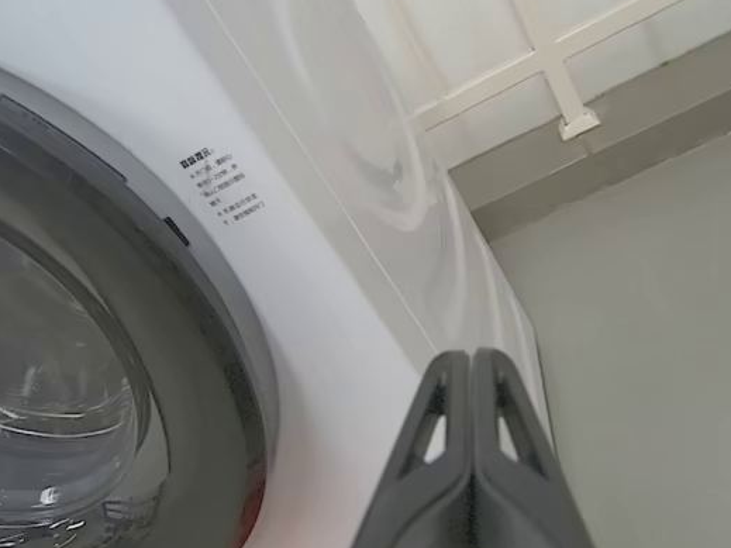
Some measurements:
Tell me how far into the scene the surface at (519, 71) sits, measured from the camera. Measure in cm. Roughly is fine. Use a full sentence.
Relative to the camera, the surface at (519, 71) sits at a depth of 131 cm.
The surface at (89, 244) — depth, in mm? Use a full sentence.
From the viewpoint of this photo, the surface at (89, 244) is 426 mm away.
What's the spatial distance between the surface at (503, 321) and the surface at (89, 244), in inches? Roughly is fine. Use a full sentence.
The distance from the surface at (503, 321) to the surface at (89, 244) is 20 in.
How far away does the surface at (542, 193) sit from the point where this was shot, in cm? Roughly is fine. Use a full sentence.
The surface at (542, 193) lies at roughly 129 cm from the camera.
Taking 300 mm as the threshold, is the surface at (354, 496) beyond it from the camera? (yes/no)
Yes
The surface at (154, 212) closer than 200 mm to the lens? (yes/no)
No
